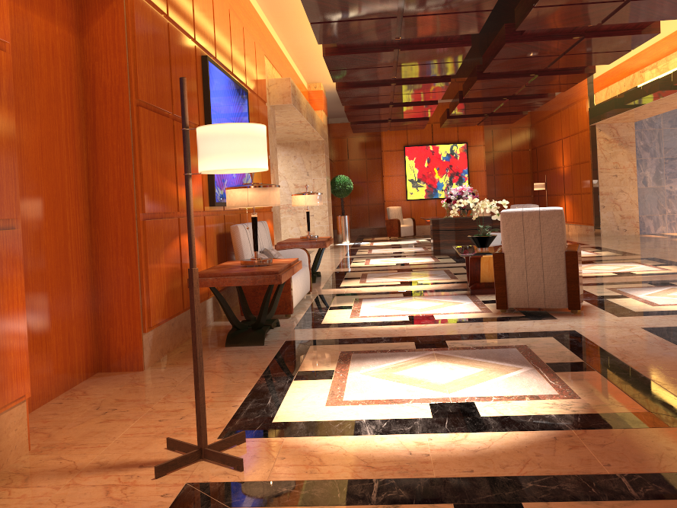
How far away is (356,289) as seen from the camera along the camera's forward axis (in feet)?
28.2

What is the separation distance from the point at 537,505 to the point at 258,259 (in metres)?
3.60

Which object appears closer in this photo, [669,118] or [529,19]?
[529,19]

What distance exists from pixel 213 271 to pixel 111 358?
1038 millimetres

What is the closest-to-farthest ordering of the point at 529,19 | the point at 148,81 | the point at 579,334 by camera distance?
the point at 148,81 → the point at 579,334 → the point at 529,19

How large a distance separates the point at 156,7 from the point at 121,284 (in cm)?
218

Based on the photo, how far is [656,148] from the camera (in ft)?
53.8

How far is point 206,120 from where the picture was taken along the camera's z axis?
21.0 ft

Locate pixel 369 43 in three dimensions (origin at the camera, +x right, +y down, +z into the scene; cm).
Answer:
(45, -302, 950)

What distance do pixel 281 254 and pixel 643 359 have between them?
4517mm

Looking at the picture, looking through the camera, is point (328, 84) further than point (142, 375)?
Yes

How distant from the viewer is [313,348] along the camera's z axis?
517 centimetres

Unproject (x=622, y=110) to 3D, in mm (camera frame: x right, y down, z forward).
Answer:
(6030, -3056, 14243)

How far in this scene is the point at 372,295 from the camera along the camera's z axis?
313 inches

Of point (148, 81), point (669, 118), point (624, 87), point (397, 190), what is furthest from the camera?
point (397, 190)

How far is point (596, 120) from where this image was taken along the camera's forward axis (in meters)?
16.0

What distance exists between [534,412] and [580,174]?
15.5 meters

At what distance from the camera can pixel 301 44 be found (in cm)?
1263

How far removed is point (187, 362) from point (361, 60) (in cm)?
662

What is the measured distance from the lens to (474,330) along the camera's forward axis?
18.2ft

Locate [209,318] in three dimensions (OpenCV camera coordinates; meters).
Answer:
(-1.24, 0.62, 6.52)

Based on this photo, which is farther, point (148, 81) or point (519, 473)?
point (148, 81)

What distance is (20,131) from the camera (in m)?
3.79
